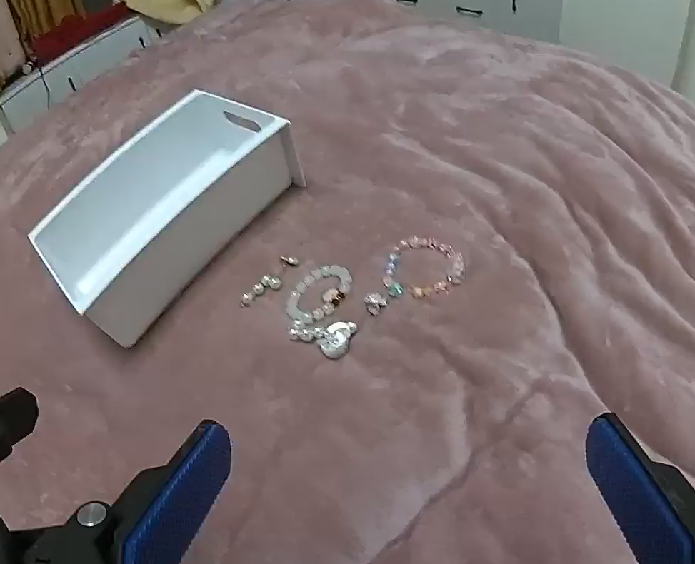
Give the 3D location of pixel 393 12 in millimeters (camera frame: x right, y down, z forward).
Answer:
(84, -618, 867)

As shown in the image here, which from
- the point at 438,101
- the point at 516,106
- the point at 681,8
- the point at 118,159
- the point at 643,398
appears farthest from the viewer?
the point at 681,8

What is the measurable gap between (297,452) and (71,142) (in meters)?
0.889

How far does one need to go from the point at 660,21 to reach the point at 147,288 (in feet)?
4.302

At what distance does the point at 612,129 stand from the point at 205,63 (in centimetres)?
72.2

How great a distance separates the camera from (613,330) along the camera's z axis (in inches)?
12.46

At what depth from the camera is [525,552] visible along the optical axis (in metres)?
0.216

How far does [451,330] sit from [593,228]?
7.53 inches

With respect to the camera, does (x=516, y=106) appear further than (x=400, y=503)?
Yes

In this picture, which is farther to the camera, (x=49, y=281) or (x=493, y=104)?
(x=493, y=104)

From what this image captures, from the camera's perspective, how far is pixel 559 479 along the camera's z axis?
9.45 inches

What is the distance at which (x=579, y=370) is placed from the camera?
0.310 metres

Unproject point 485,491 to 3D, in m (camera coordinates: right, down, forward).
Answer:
(0.088, 0.140, 0.258)

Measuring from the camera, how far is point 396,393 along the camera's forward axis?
1.097 feet

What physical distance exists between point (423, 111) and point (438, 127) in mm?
51

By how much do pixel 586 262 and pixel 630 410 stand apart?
0.516ft

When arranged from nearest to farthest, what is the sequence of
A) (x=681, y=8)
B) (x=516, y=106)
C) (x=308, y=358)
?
(x=308, y=358), (x=516, y=106), (x=681, y=8)

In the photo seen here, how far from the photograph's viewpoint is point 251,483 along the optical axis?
0.312 m

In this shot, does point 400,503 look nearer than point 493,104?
Yes

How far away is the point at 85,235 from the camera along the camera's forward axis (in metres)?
0.483

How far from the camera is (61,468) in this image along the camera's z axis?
354 mm

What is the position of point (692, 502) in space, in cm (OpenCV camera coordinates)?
(6.5, 4.3, 5.7)

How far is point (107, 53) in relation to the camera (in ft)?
4.810
